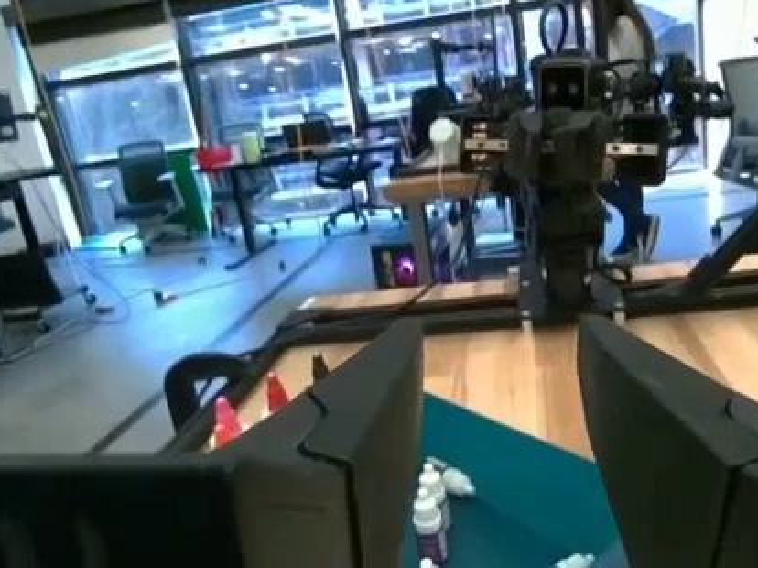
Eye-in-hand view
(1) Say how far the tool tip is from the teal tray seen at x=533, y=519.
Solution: around 33.5 cm
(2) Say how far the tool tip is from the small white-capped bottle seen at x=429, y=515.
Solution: around 30.5 cm
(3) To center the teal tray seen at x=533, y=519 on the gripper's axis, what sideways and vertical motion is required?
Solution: right: 4.5 cm, down: 25.4 cm
